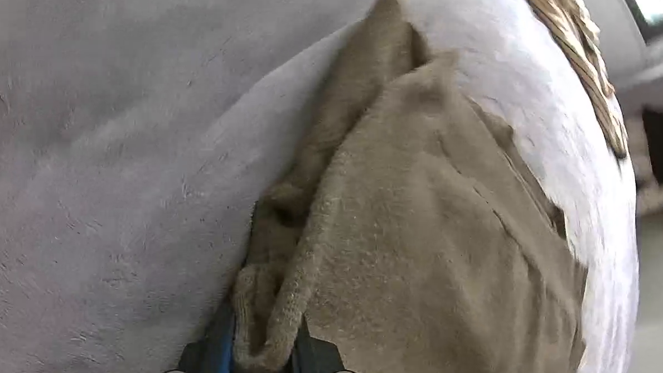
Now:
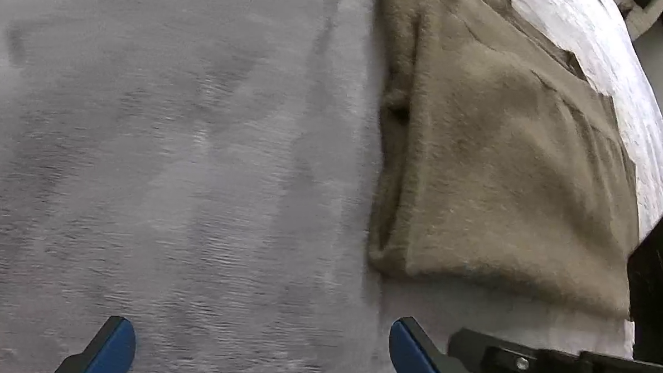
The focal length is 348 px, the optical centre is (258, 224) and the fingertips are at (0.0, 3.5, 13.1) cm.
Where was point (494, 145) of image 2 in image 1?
[406, 276]
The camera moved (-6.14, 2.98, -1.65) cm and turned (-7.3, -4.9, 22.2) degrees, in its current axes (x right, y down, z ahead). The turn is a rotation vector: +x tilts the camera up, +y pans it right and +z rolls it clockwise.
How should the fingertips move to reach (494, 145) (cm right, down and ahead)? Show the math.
Same point in image 1: (406, 276)
Lens distortion: too large to triangulate
Depth ~ 17.0 cm
Right of the camera ~ 14.2 cm
Down from the camera ~ -4.8 cm
Offset = (right, down, depth) - fingertips = (14.2, -4.8, 17.0) - (0.0, 3.5, 13.1) = (14.2, -8.3, 3.9) cm
If I closed now, would that point be between the fingertips? no
